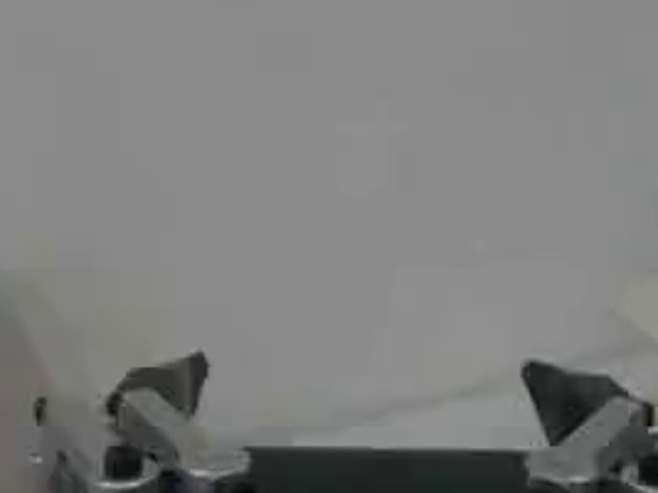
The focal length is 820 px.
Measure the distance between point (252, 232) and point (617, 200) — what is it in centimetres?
29.2

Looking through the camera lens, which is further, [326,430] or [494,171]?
[326,430]

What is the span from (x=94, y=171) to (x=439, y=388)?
33.5cm

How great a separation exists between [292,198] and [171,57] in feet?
0.47

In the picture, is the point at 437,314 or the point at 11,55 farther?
the point at 437,314

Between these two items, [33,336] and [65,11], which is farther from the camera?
[33,336]

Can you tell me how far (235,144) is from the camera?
63.7cm

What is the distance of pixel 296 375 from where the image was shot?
0.70 m

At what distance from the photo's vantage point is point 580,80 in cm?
61.5

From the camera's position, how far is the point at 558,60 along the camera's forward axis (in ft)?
2.01

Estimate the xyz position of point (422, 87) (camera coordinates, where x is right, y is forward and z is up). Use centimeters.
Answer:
(7.2, 62.0, 12.3)

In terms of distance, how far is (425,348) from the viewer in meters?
0.69

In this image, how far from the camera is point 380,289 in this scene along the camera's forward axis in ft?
2.20

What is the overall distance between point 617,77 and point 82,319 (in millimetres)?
473

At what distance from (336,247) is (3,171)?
274mm

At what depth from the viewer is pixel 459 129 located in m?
0.63

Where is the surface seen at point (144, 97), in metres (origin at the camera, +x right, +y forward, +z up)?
(-0.144, 0.627, 0.117)

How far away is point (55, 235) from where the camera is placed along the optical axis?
0.66 m

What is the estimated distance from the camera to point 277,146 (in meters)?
0.64

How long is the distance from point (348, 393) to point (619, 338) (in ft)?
0.75

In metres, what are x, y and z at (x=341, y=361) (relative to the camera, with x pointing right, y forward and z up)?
(0.010, 0.691, -0.094)
